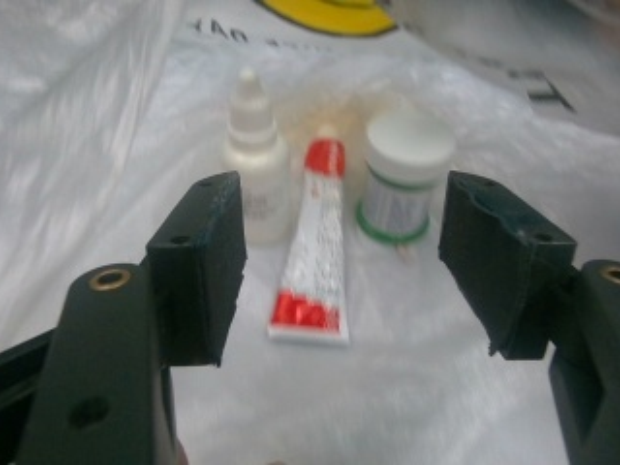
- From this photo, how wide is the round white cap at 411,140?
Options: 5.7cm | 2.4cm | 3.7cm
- 3.7cm
